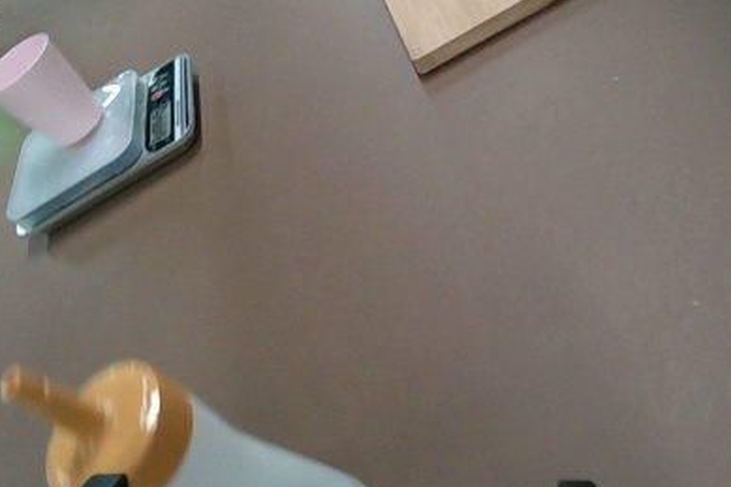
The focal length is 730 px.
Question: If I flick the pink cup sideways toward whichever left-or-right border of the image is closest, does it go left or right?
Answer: Left

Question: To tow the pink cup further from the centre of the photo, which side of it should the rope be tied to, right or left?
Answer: Left

